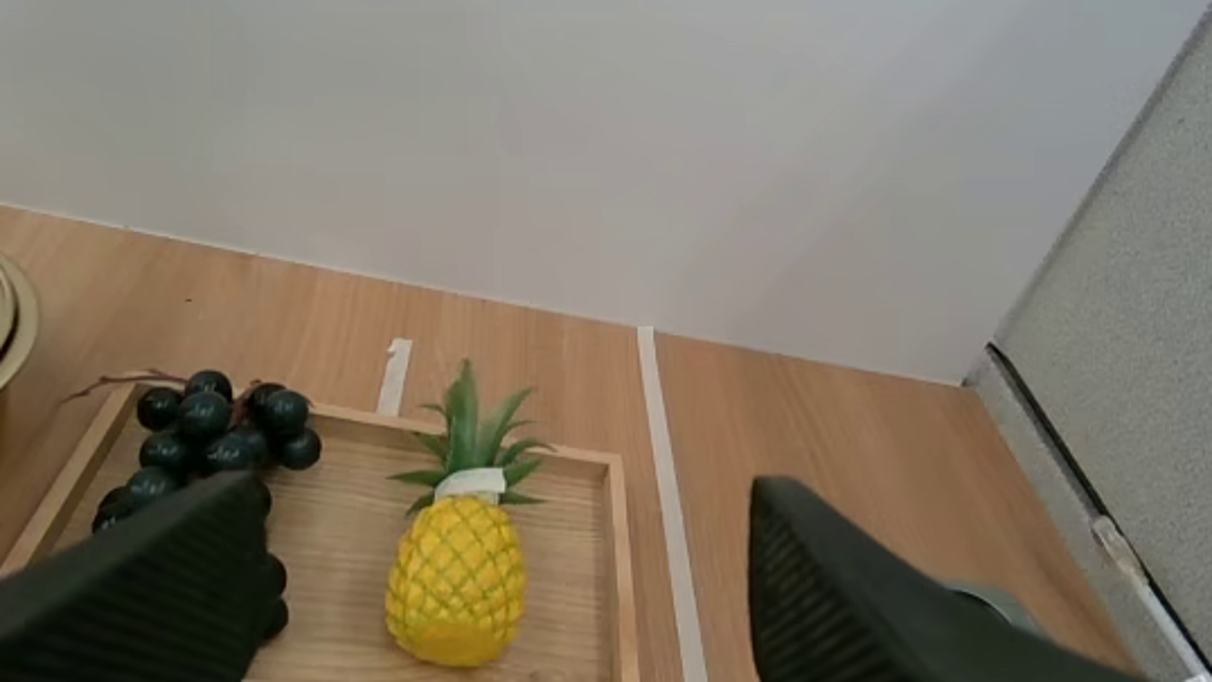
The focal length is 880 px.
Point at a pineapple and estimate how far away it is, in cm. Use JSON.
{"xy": [458, 572], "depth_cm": 34.6}
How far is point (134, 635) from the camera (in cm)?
8.4
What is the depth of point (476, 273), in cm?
59.6
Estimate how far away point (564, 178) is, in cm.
55.9
